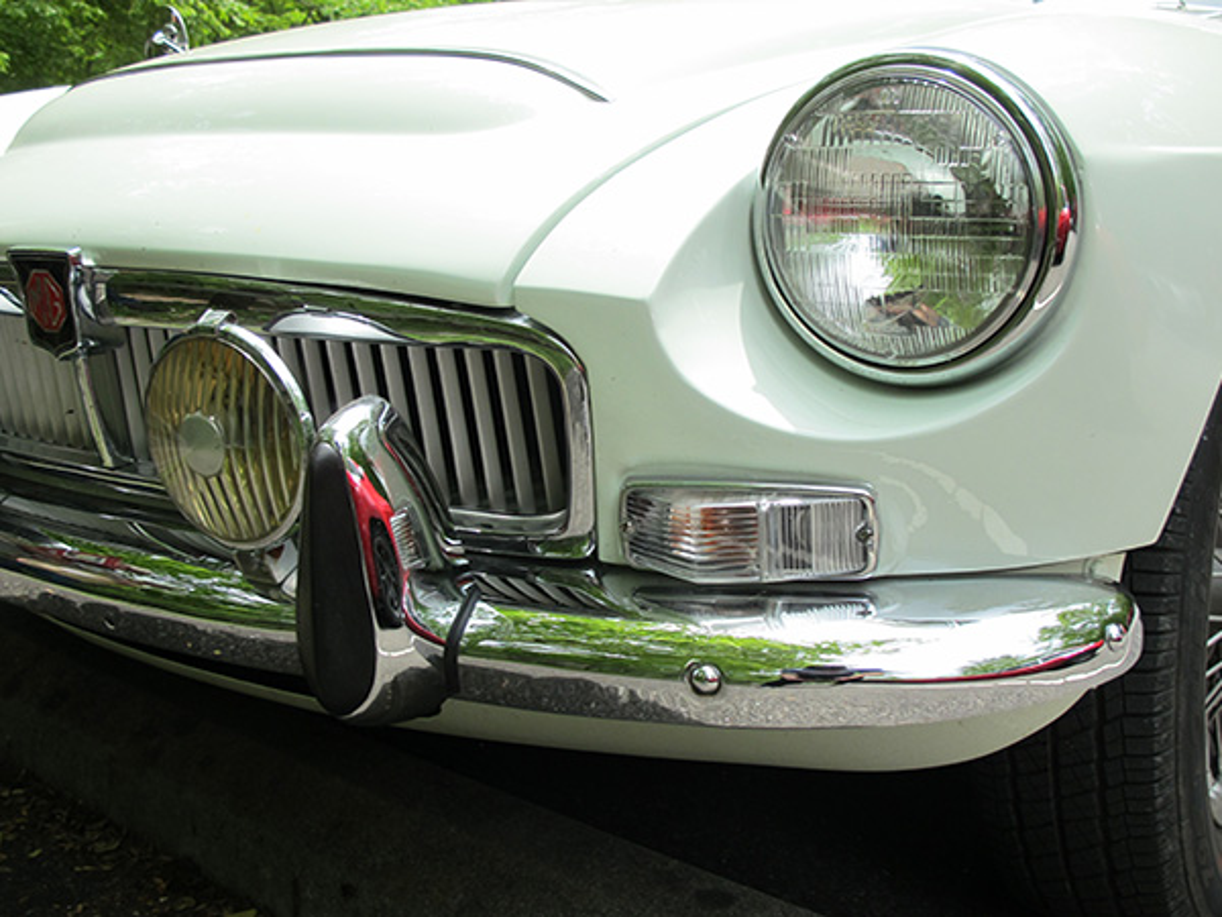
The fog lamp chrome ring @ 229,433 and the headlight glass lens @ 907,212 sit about forty-five centimetres from each other.
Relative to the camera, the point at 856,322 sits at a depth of one hundred fourteen centimetres.
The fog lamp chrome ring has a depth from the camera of one hundred twenty-two centimetres.
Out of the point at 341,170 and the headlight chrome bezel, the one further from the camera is the point at 341,170.
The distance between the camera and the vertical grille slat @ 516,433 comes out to one hundred twenty-one centimetres.
